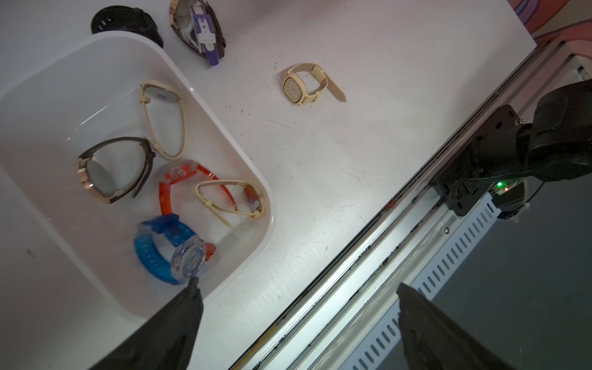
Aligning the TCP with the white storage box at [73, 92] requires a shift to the left.
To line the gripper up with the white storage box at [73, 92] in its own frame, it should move 23.0 cm to the left and 6.9 cm up.
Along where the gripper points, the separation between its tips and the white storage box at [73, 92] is 16.6 cm.
